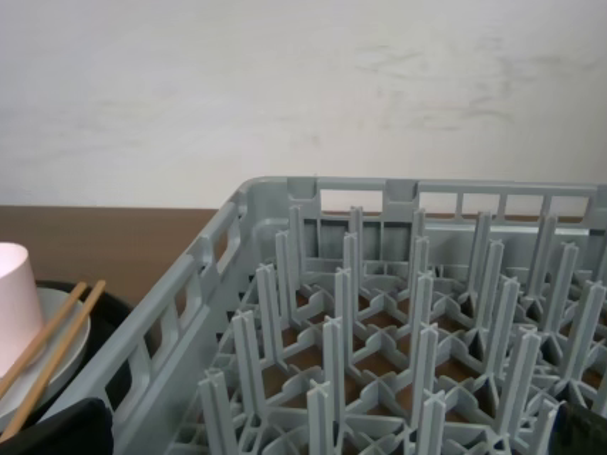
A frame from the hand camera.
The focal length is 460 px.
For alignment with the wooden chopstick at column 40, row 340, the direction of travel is left.
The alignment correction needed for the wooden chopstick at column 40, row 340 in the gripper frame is 0.218 m to the left and 0.130 m down.
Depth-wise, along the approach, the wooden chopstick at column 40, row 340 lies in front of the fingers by 0.213 m.
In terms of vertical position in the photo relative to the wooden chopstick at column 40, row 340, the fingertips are further down.
